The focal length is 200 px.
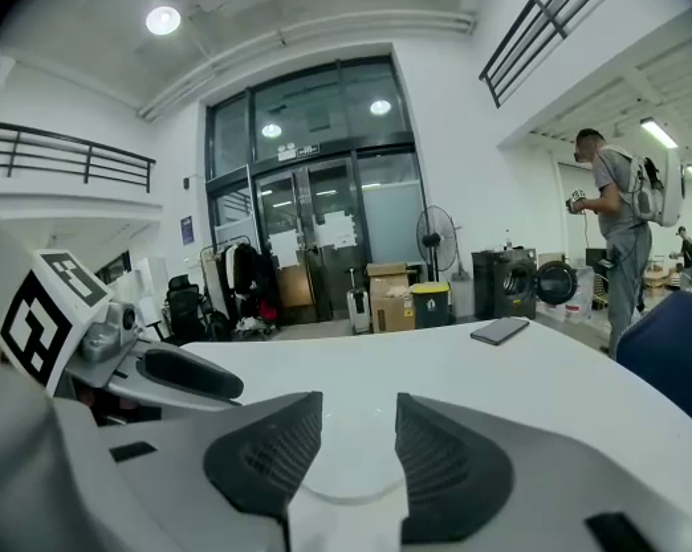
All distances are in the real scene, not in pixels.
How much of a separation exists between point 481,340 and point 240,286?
9.324 ft

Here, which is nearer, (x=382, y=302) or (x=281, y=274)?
(x=382, y=302)

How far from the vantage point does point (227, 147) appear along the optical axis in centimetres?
325.2

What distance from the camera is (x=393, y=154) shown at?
9.267 feet

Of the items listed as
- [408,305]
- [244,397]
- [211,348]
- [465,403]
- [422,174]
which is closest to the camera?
[465,403]

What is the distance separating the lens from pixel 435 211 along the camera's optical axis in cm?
249.4

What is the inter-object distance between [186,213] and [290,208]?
6.300 feet

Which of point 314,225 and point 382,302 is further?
point 314,225

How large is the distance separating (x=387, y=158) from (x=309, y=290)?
2388 mm

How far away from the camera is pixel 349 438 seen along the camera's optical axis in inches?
8.09

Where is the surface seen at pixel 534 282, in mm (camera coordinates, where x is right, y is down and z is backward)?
(2100, 20, -1710)

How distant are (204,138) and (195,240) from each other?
208.9cm

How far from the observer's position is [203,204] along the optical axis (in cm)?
312.2

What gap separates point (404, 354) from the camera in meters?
0.392

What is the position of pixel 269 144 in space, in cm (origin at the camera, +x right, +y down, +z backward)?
(-132.8, -227.8, -312.4)

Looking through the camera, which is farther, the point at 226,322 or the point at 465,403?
the point at 226,322

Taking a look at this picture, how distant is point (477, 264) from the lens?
2152 millimetres

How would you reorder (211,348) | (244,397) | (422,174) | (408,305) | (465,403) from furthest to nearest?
(422,174) → (408,305) → (211,348) → (244,397) → (465,403)

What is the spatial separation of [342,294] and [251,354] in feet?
8.563

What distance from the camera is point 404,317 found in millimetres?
2117

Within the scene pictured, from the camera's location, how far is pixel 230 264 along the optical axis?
259.7 centimetres

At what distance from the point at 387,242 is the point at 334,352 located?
267.9 centimetres

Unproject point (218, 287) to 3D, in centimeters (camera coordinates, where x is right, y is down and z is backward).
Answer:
(-224.1, 16.9, -323.4)
